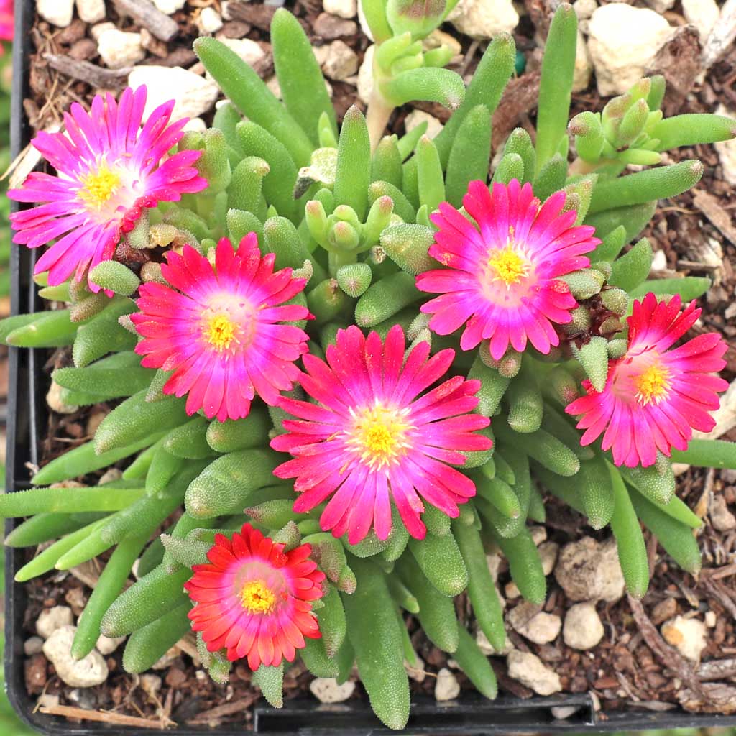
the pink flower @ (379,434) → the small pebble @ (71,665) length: 0.090 m
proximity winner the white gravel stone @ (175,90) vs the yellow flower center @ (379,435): the yellow flower center
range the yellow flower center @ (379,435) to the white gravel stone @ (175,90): 0.096 m
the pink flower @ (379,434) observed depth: 0.200 m
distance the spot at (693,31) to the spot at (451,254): 0.089 m
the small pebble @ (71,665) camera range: 0.250 m
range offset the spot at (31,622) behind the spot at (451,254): 0.057 m
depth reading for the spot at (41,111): 0.264 m
